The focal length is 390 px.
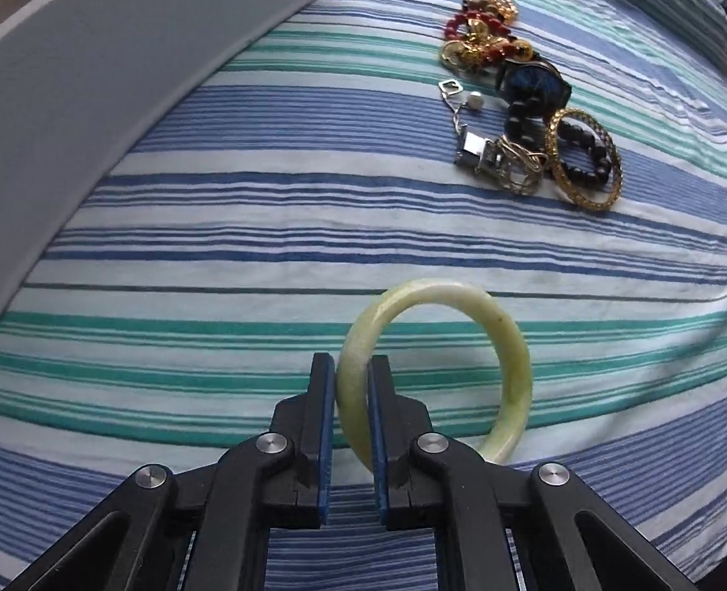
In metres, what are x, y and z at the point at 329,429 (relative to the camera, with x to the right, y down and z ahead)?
(-0.008, 0.034, 0.096)

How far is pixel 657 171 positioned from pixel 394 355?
284mm

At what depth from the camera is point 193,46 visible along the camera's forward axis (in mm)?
165

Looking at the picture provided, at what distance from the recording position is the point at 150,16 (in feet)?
0.409

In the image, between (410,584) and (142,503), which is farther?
(410,584)

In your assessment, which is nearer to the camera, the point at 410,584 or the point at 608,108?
the point at 410,584

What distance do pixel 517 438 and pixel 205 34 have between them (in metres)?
0.249

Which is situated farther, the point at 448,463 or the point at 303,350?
the point at 303,350

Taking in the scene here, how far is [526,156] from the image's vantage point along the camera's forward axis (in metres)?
0.202

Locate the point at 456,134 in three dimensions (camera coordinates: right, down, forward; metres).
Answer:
(0.056, -0.094, 0.214)

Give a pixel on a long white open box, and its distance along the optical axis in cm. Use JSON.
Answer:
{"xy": [83, 67], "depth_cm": 11.0}

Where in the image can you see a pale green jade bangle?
[504, 348]

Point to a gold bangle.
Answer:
(587,159)

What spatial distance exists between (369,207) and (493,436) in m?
0.118

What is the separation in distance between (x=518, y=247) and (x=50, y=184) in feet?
0.756

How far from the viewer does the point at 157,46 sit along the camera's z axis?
0.464 ft

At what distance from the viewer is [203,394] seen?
143mm

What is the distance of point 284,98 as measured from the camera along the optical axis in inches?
7.96

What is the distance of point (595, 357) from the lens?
180 mm

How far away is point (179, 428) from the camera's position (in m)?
0.135
